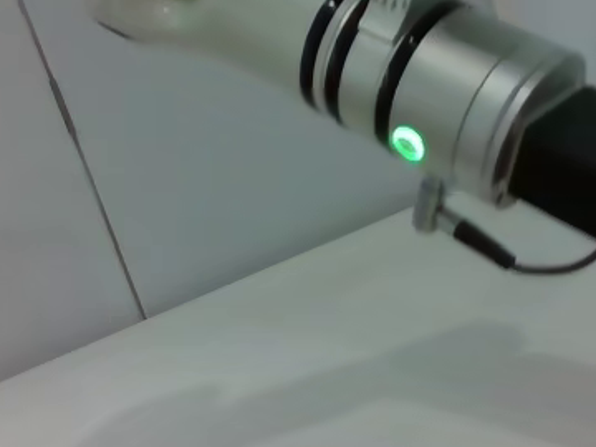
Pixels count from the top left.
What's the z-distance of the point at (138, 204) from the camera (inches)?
33.3
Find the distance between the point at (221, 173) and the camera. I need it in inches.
34.1
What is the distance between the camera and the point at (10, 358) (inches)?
32.6
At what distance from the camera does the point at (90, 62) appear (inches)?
31.8
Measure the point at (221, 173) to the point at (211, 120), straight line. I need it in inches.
1.8
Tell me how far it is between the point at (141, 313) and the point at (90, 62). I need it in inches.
8.6
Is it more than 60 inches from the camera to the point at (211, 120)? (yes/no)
no
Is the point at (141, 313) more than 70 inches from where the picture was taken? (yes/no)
no
